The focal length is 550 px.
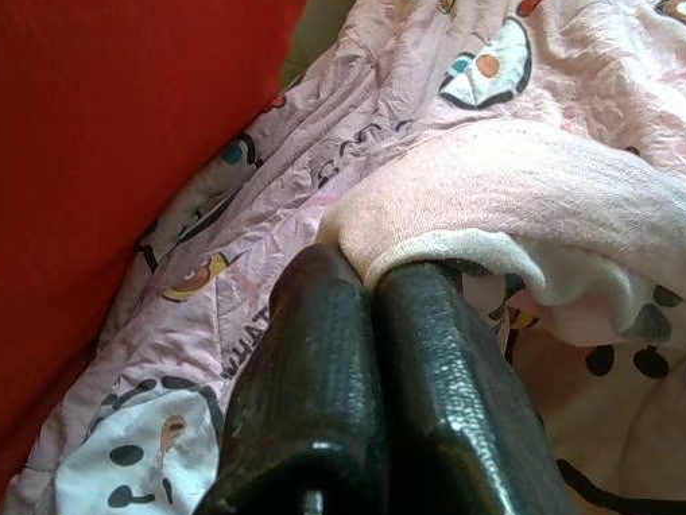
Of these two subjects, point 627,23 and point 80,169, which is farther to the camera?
point 627,23

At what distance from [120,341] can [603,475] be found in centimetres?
41.4

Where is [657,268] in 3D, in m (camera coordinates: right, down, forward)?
(0.064, 0.002, 0.109)

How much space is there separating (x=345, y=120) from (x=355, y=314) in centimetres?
54.5

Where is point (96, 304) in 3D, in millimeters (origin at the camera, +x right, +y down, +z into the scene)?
(-242, 46, 526)

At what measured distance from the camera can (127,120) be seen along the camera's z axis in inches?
14.72

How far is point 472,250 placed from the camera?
0.08 metres

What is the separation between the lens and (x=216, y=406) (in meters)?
0.40

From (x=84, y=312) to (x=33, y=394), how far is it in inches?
3.20

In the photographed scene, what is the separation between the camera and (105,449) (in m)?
0.40

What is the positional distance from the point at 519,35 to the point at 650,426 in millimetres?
445

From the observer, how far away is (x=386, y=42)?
2.139 ft

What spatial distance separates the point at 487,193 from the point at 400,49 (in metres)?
0.58

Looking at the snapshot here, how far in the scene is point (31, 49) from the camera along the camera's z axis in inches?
10.70

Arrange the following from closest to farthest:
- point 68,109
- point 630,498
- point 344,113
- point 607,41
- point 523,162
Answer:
1. point 523,162
2. point 630,498
3. point 68,109
4. point 607,41
5. point 344,113

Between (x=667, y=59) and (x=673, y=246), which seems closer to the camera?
(x=673, y=246)

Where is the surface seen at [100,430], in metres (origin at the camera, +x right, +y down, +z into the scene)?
(-0.183, 0.131, 0.406)

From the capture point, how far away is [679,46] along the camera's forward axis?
1.625 ft

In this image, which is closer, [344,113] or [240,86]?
[240,86]

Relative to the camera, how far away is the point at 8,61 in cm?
26.3

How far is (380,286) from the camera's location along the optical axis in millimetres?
74

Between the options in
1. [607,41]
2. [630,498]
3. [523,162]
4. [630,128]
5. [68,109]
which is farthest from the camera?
[607,41]

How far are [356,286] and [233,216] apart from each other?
512 millimetres
